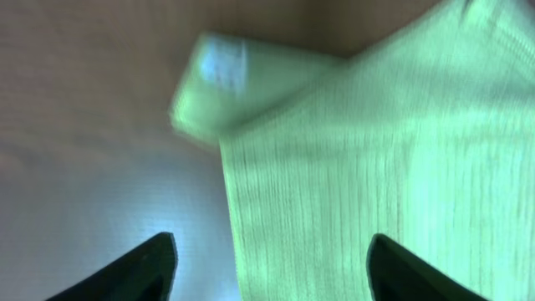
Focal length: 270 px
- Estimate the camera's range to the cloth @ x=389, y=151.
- Maybe 208 mm.
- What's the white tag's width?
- Best guess: 30 mm.
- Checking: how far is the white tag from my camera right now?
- Around 185 mm.
